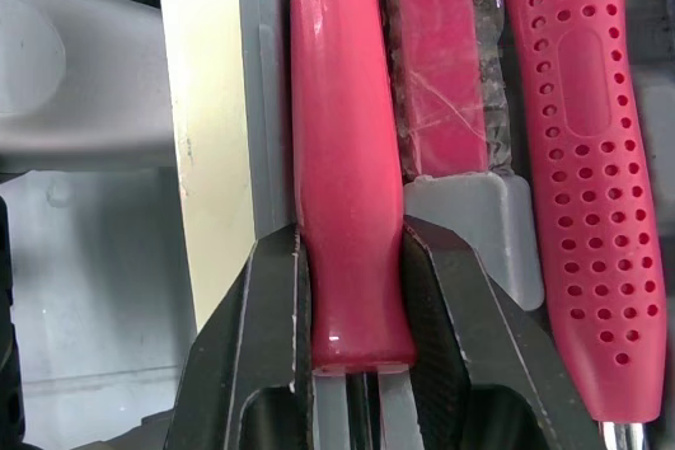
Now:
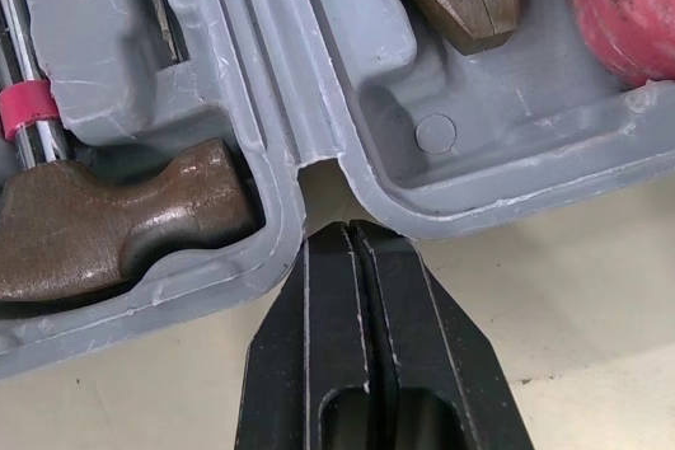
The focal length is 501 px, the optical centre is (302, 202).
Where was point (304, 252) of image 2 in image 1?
on the gripper
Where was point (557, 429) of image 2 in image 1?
out of view
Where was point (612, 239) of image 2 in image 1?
out of view
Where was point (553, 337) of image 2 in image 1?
out of view
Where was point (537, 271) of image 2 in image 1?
out of view
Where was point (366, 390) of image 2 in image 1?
on the gripper
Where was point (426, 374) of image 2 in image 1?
on the gripper
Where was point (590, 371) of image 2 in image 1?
out of view
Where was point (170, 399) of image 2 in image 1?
out of view
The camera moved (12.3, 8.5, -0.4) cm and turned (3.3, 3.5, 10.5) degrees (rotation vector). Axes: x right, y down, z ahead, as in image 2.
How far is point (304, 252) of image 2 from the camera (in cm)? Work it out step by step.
Match in image 1: it moves with the camera, so can't triangulate
Depth ≈ 8.2 cm
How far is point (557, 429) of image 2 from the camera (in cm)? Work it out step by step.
Match in image 1: out of view, so can't triangulate
Depth ≈ 11.4 cm
